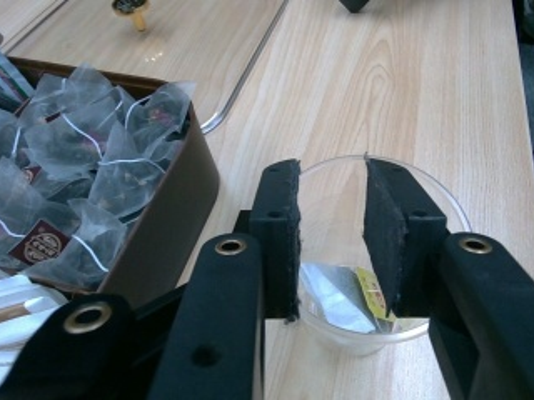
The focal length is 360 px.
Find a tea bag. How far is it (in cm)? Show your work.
Position in the image: (75, 270)
Edge pixels: (57, 285), (104, 211)
Span in pixels = sqrt((104 - 57)^2 + (285 - 211)^2) = 88 px
True span: about 3.8 cm
Distance from the camera = focal length * true span / span in pixels = 360 * 3.8 / 88 = 15.5 cm
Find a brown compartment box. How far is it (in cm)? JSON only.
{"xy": [152, 257], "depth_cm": 18.2}
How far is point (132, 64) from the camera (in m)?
0.33
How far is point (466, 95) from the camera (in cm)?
29.2
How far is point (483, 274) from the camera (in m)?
0.07
